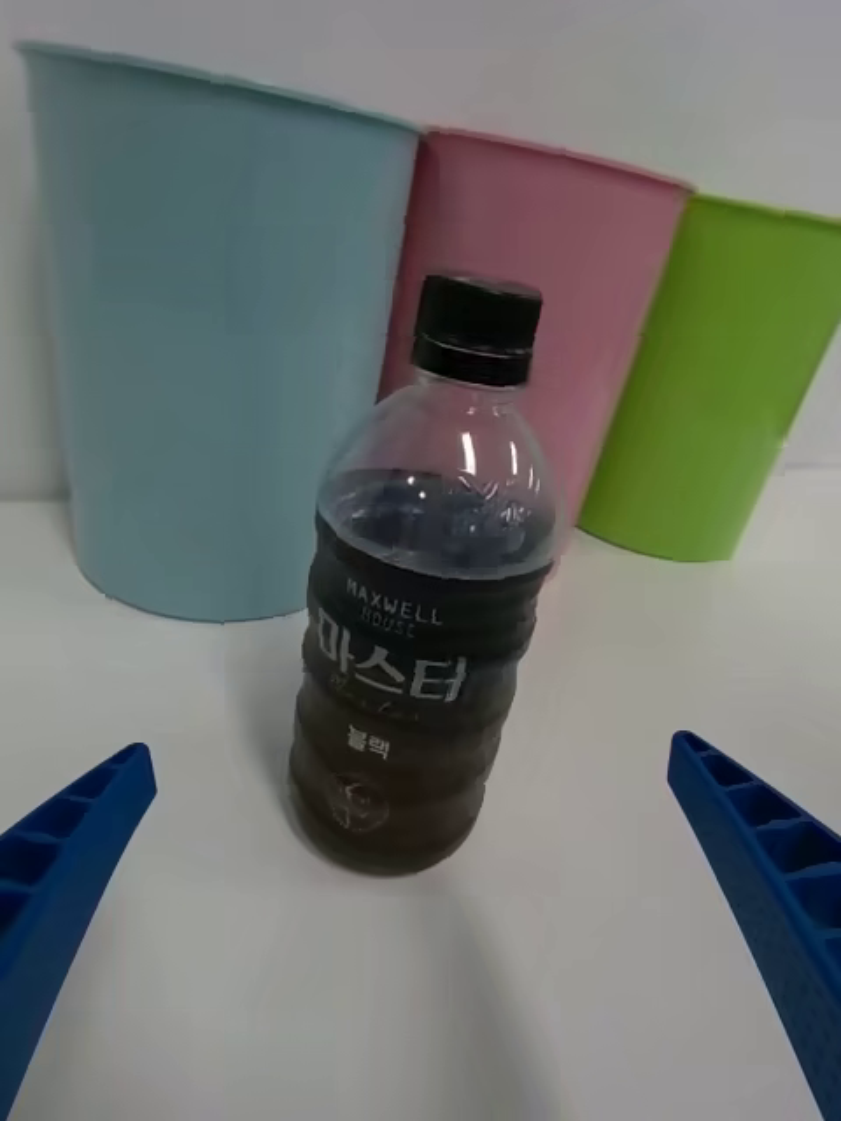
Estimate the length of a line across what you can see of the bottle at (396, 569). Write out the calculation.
Actual span ≈ 6.1 cm
Opposite edges: (315, 555), (537, 595)
Apparent span = √((537 - 315)² + (595 - 555)²) = 226 px
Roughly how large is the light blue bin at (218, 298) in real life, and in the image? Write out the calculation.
Actual span ≈ 22.0 cm
Opposite edges: (140, 606), (221, 79)
Apparent span = √((221 - 140)² + (606 - 79)²) = 533 px
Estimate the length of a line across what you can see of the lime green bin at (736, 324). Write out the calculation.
Actual span ≈ 22.1 cm
Opposite edges: (662, 556), (780, 212)
Apparent span = √((780 - 662)² + (556 - 212)²) = 364 px
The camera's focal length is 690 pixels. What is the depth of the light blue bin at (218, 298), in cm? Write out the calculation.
Depth = focal length × actual span / apparent span = 690 × 22.0 / 533 = 28.5 cm
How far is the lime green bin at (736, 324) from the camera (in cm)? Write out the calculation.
Depth = focal length × actual span / apparent span = 690 × 22.1 / 364 = 41.9 cm
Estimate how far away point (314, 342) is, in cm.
28.5
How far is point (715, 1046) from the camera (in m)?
0.190
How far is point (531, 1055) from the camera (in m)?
0.181
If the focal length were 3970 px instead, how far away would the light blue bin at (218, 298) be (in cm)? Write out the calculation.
Depth = focal length × actual span / apparent span = 3970 × 22.0 / 533 = 163.9 cm
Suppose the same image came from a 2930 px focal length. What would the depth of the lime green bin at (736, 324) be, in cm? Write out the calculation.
Depth = focal length × actual span / apparent span = 2930 × 22.1 / 364 = 177.9 cm
